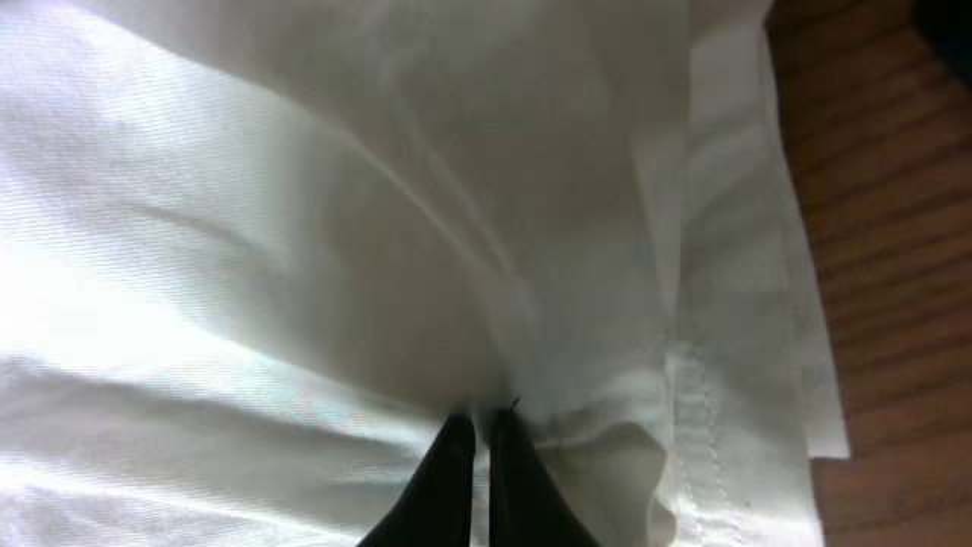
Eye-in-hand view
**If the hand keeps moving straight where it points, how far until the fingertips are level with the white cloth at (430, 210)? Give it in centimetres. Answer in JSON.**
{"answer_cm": 0.8}

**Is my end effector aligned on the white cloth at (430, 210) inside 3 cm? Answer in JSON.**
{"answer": false}

